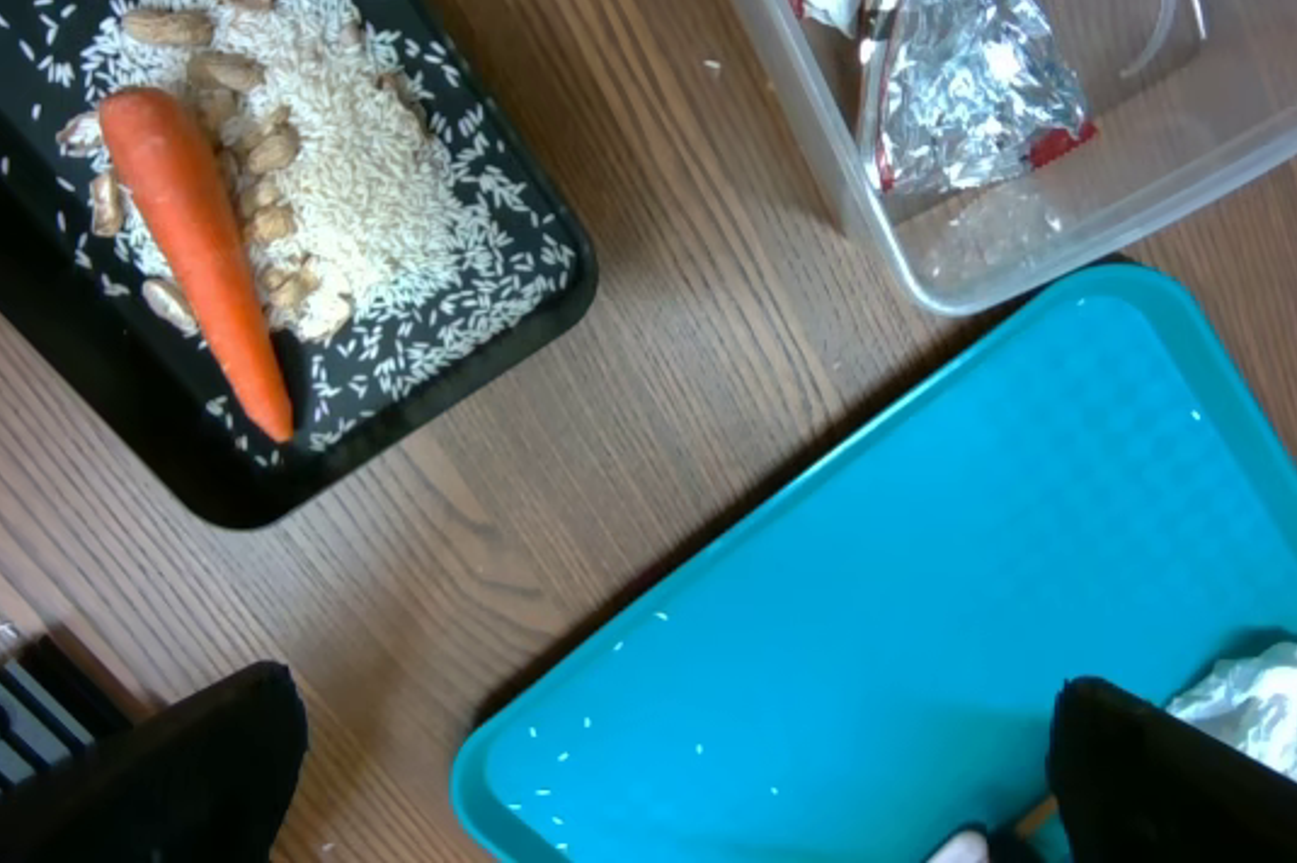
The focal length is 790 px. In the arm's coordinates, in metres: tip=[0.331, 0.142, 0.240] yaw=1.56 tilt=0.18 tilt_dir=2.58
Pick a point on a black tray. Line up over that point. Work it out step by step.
Black tray: at (146, 376)
Where the gripper would land: (623, 331)
Gap right in the picture ≈ -0.190 m
Gap up in the picture ≈ -0.014 m
Picture right, in the arm's axes = (cos(yaw), sin(yaw)) = (cos(1.56), sin(1.56)) = (0.011, 1.000)
Picture up, in the arm's axes = (-sin(yaw), cos(yaw)) = (-1.000, 0.011)
Move = gap right × picture right + gap up × picture up = -0.190 × (0.011, 1.000) + (-0.014) × (-1.000, 0.011) = (0.012, -0.190) m
New position = tip + move = (0.331, 0.142) + (0.012, -0.190) = (0.343, -0.048) m
Length of the move = √(0.012² + (-0.190)²) = 0.190 m
Lined up before the move (within 0.02 m)? 0.190 ≥ 0.02, so no
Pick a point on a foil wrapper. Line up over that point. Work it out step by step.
Foil wrapper: at (970, 98)
Where the gripper would land: (623, 331)
Gap right in the picture ≈ 0.125 m
Gap up in the picture ≈ 0.091 m
Picture right, in the arm's axes = (cos(yaw), sin(yaw)) = (cos(1.56), sin(1.56)) = (0.011, 1.000)
Picture up, in the arm's axes = (-sin(yaw), cos(yaw)) = (-1.000, 0.011)
Move = gap right × picture right + gap up × picture up = 0.125 × (0.011, 1.000) + 0.091 × (-1.000, 0.011) = (-0.090, 0.126) m
New position = tip + move = (0.331, 0.142) + (-0.090, 0.126) = (0.241, 0.268) m
Length of the move = √((-0.090)² + 0.126²) = 0.155 m
Lined up before the move (within 0.02 m)? 0.155 ≥ 0.02, so no
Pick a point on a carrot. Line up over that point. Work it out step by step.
Carrot: at (161, 156)
Where the gripper would land: (623, 331)
Gap right in the picture ≈ -0.155 m
Gap up in the picture ≈ 0.068 m
Picture right, in the arm's axes = (cos(yaw), sin(yaw)) = (cos(1.56), sin(1.56)) = (0.011, 1.000)
Picture up, in the arm's axes = (-sin(yaw), cos(yaw)) = (-1.000, 0.011)
Move = gap right × picture right + gap up × picture up = -0.155 × (0.011, 1.000) + 0.068 × (-1.000, 0.011) = (-0.070, -0.154) m
New position = tip + move = (0.331, 0.142) + (-0.070, -0.154) = (0.261, -0.012) m
Length of the move = √((-0.070)² + (-0.154)²) = 0.169 m
Lined up before the move (within 0.02 m)? 0.169 ≥ 0.02, so no
